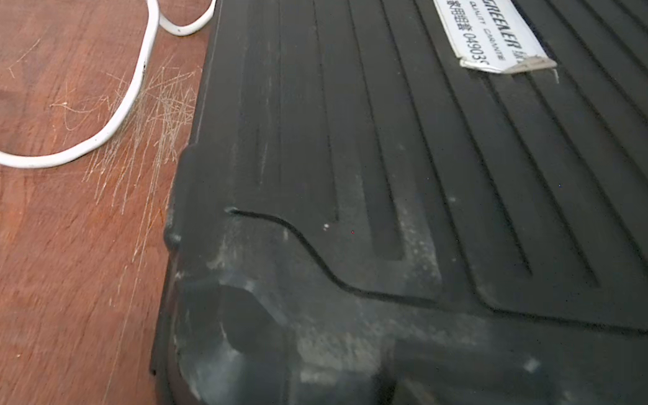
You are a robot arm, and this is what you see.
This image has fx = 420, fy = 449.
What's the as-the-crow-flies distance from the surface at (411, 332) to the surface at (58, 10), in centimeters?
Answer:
About 32.8 centimeters apart.
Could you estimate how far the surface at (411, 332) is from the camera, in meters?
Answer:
Close to 0.115 meters.
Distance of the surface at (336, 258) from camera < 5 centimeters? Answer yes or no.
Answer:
No.
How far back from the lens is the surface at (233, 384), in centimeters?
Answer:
About 9.9 centimeters.
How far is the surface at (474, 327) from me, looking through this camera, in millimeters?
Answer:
It's 121 millimeters away.
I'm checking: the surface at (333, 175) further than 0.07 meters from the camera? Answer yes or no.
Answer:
Yes.
